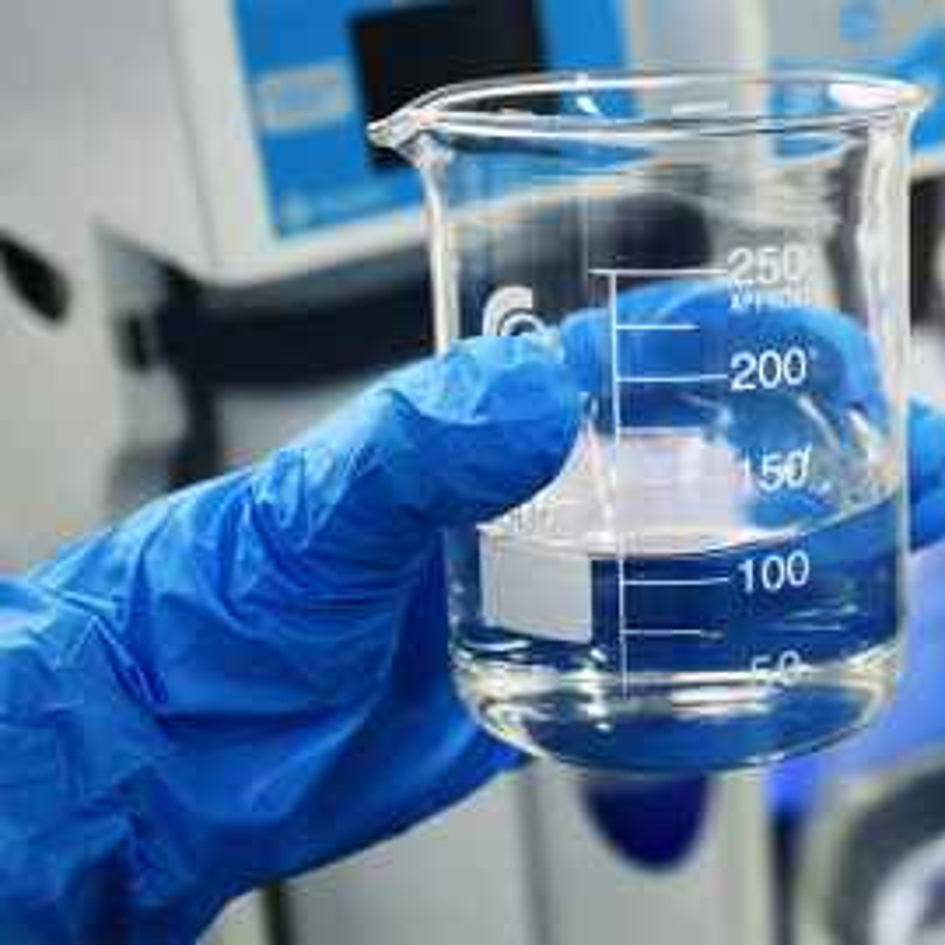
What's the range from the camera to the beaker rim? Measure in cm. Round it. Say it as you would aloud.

thirty-eight centimetres

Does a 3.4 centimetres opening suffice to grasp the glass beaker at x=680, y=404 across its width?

nope

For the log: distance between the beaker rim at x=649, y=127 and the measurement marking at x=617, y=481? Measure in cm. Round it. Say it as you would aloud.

six centimetres

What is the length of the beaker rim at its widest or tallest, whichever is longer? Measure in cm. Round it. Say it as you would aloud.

seven centimetres

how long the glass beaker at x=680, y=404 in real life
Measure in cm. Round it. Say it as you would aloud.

ten centimetres

